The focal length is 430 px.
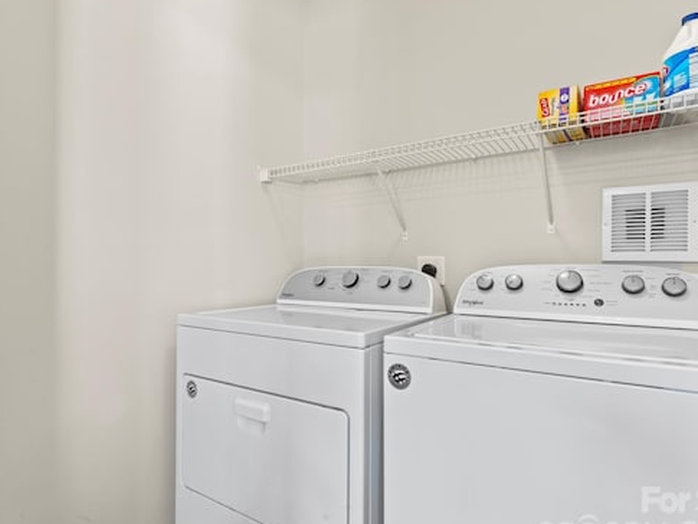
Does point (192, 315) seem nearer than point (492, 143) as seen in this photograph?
Yes

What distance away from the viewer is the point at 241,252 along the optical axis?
1.78 metres

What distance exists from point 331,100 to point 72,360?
5.11ft

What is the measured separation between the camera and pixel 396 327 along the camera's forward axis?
3.78ft

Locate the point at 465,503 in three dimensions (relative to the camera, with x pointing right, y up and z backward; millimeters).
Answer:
(233, -488, -873)

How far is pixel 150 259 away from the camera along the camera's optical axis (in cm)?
143

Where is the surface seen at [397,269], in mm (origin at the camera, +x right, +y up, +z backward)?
(177, -30, -1585)

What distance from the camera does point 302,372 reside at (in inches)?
42.3

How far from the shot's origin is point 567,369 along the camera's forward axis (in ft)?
2.57

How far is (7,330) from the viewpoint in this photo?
1.11 meters

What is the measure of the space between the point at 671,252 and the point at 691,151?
0.31 meters

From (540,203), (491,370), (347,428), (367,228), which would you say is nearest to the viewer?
(491,370)

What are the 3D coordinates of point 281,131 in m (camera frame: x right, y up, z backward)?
(-0.32, 0.62, -2.01)

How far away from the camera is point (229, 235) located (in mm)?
1732

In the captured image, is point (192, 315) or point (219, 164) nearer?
point (192, 315)

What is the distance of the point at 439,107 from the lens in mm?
1778

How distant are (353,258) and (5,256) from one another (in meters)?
1.29

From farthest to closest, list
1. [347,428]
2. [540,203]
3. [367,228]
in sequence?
[367,228] > [540,203] > [347,428]

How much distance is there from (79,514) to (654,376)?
1523 mm

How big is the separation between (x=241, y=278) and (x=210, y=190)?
1.24ft

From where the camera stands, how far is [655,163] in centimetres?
138

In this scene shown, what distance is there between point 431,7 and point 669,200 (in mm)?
1179

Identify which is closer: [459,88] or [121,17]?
[121,17]
